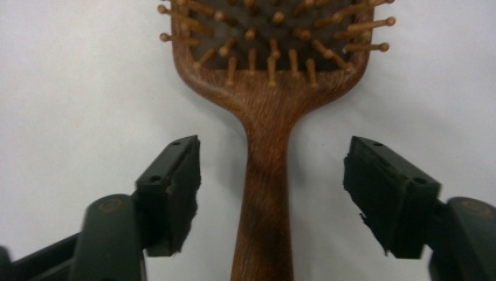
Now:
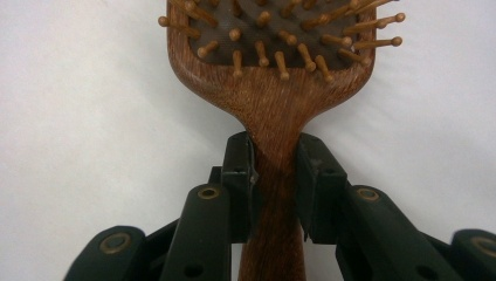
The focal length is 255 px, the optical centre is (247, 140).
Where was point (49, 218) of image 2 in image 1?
[64, 173]
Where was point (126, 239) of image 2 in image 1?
on the gripper
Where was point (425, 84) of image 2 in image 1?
[443, 67]
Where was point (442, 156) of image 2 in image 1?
[440, 146]
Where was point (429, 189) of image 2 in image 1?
hidden
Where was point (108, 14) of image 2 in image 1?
out of view
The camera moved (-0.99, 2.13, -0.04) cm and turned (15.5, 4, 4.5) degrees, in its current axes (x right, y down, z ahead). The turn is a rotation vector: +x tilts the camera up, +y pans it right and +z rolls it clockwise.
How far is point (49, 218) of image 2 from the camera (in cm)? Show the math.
Match in image 1: (64, 173)
Lens distortion: small
With the camera's turn undone = (64, 173) rotated by (-15.5, -4, -4.5) degrees = (24, 270)
Disparity in y = 270 - 218 = 52 px
Pixels from centre = 270 - 140 = 130 px
Depth = (focal length · move down - pixels from centre · move ahead) / disparity = (255 · 2.13 - 130 · (-0.04)) / 52 = (543.15 - (-5.2)) / 52 = 548.35 / 52 = 10.5 cm
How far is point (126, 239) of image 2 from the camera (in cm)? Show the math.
Match in image 1: it moves with the camera, so can't triangulate
Depth ≈ 5.7 cm
